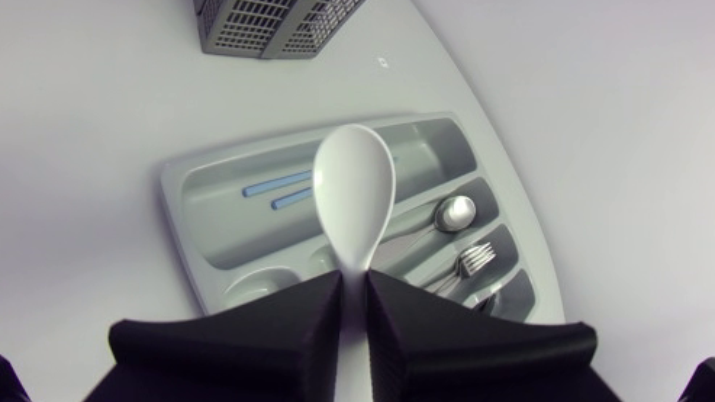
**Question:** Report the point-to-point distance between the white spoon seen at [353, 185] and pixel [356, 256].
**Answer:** 2.2 cm

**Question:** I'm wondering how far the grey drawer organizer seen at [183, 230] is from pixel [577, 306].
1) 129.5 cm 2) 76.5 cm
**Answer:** 2) 76.5 cm

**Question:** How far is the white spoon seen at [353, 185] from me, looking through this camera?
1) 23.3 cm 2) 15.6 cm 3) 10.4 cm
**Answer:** 3) 10.4 cm

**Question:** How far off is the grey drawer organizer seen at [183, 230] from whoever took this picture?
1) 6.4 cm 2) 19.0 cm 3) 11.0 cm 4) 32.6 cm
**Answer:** 2) 19.0 cm

